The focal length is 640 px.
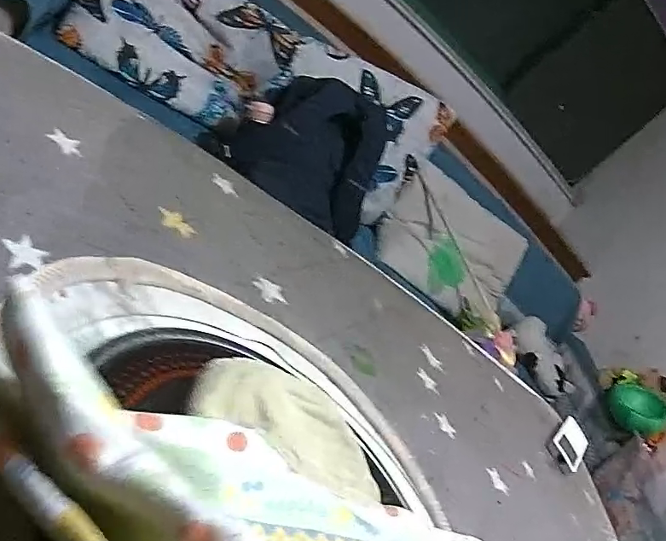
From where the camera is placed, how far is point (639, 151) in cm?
298.2

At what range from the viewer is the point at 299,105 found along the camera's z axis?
1500 millimetres

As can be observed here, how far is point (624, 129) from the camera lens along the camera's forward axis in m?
3.032

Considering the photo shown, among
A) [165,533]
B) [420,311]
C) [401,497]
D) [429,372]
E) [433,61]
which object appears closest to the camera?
[165,533]

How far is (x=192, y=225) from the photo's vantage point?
0.406 metres

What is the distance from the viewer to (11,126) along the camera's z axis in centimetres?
33.2

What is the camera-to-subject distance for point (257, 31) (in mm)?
1687

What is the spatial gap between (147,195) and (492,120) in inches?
98.44

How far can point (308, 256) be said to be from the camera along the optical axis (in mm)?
520

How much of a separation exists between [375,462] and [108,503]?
0.866ft

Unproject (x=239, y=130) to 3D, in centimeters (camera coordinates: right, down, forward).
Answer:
(-22.2, -35.6, 155.4)

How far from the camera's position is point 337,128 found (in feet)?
5.182

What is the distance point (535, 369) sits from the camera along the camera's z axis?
89.98 inches

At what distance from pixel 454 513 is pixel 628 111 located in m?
3.129

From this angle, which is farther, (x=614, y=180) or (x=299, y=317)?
(x=614, y=180)

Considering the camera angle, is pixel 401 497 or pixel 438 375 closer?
pixel 401 497

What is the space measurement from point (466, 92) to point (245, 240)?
2330 millimetres

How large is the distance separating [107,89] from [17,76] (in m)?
1.048

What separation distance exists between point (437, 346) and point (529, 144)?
2438 mm

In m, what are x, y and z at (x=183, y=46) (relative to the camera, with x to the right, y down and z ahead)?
(-0.367, -0.607, 1.582)

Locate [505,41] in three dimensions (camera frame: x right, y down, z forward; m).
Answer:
(0.811, -1.091, 2.761)

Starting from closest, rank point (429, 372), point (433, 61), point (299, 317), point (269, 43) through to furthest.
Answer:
point (299, 317)
point (429, 372)
point (269, 43)
point (433, 61)

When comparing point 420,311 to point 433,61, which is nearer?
point 420,311
